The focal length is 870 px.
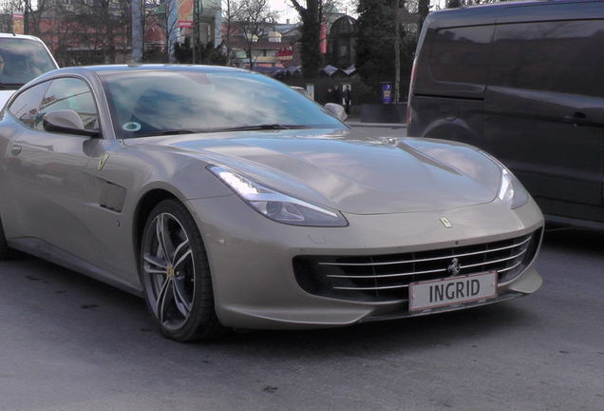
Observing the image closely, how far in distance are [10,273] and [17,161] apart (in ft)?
2.67

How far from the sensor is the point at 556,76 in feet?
20.0

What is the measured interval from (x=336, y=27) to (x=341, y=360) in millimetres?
74862

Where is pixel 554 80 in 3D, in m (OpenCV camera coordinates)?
(1.77, -0.88, 6.11)

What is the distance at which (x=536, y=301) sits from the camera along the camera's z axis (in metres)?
4.64

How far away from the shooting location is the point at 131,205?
4.16 metres

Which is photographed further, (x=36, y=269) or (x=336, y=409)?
(x=36, y=269)

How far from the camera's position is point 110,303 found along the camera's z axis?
477cm

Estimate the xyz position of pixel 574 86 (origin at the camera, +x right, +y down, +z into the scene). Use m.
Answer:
(1.87, -0.82, 5.98)

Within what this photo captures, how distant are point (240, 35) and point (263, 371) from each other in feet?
185

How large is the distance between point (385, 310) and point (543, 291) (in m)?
1.63

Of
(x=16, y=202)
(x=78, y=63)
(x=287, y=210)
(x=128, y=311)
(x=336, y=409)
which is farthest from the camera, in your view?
(x=78, y=63)

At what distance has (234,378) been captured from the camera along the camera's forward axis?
3.43 m

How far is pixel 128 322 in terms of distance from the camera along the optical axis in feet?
14.3

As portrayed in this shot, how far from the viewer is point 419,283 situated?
3641 millimetres

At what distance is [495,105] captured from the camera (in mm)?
6512

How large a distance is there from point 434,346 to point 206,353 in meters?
0.99

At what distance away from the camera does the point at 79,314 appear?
4.57 metres

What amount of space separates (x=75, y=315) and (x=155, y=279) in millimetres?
689

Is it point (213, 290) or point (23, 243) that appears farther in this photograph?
point (23, 243)

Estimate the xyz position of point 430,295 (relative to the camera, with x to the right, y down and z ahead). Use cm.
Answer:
(54, 38, 367)

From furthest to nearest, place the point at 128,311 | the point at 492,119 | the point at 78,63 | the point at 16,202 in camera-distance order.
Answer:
the point at 78,63, the point at 492,119, the point at 16,202, the point at 128,311
